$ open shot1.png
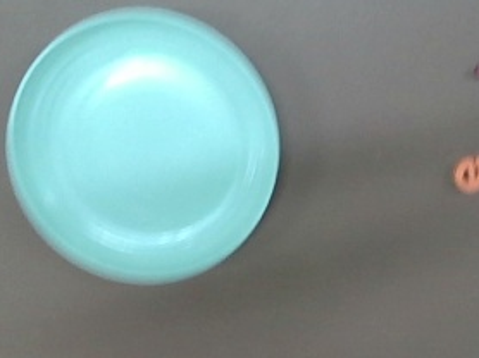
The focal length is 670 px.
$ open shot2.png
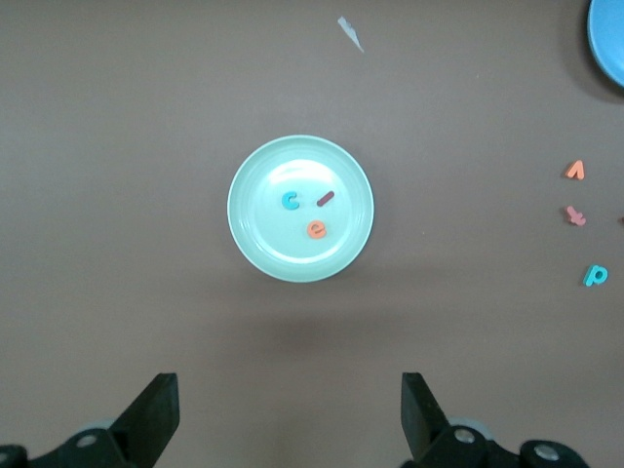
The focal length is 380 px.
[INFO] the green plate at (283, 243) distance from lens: 53.4 cm.
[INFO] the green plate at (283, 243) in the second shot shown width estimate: 19.8 cm.
